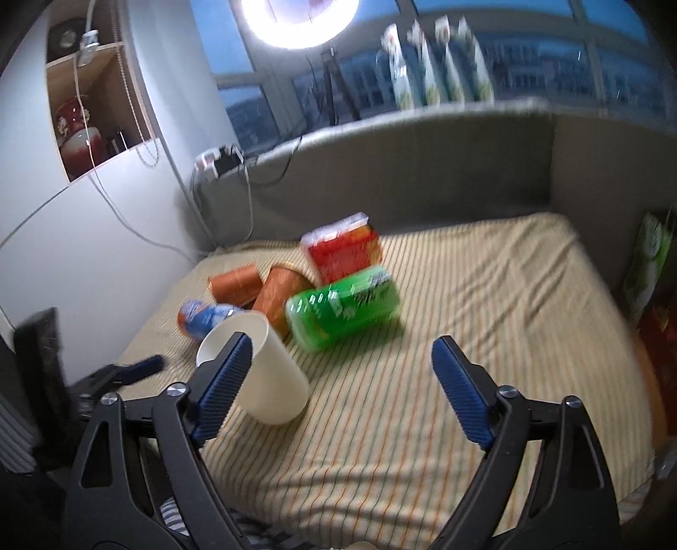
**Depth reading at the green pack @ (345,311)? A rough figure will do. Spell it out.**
Twenty-six centimetres.

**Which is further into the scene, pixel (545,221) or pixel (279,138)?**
Pixel (279,138).

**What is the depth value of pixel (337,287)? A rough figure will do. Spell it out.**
Twenty-eight centimetres.

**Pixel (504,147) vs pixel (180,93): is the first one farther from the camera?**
No.

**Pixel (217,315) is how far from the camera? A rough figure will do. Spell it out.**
Twenty-nine centimetres.

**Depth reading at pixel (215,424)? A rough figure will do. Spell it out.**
Seven centimetres.

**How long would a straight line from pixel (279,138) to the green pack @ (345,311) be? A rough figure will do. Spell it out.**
One hundred eighteen centimetres.

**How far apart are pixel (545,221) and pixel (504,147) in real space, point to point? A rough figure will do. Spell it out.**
Fourteen centimetres.

